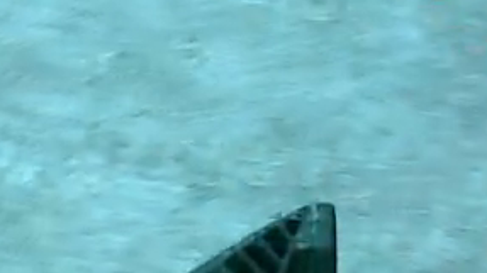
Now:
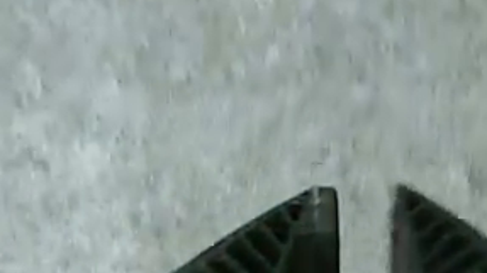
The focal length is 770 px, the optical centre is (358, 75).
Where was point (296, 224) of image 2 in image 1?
on the gripper
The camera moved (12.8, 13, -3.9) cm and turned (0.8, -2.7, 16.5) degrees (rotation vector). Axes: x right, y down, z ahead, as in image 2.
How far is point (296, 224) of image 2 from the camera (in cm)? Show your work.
Same point in image 1: it moves with the camera, so can't triangulate
Estimated depth ≈ 12.3 cm
